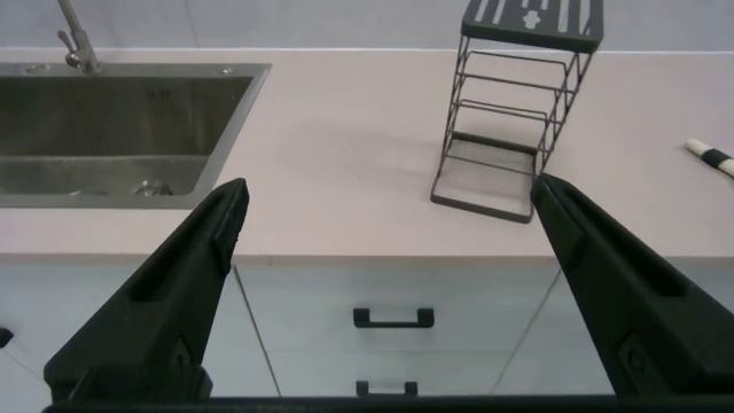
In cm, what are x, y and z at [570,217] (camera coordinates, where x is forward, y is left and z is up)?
(10.7, -5.6, -0.1)

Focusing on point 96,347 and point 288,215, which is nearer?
point 96,347

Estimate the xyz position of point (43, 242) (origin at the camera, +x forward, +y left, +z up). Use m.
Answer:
(0.384, 0.334, -0.030)

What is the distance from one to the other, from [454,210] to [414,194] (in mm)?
51

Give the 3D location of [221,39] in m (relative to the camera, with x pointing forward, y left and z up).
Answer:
(0.778, 0.307, 0.356)

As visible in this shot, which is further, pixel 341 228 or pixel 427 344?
pixel 427 344

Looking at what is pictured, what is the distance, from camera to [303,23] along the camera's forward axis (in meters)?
0.767

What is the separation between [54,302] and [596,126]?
0.771 m

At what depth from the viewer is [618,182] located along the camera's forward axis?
0.480 m

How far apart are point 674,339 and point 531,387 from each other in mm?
666

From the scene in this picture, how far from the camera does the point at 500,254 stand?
385 millimetres

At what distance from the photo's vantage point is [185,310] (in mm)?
82

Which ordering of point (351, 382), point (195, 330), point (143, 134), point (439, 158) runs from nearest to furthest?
point (195, 330)
point (439, 158)
point (351, 382)
point (143, 134)

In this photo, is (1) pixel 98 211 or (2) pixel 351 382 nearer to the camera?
(1) pixel 98 211

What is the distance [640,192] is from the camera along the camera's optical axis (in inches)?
18.38

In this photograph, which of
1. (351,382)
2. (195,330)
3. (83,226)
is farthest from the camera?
(351,382)

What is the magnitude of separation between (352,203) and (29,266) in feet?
1.150

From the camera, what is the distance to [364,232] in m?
0.402

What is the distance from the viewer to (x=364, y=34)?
789mm

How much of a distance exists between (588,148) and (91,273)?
64.2cm

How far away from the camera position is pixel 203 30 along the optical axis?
2.507ft

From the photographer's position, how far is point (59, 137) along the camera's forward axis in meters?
0.735

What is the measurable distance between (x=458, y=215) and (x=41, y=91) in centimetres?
78.0
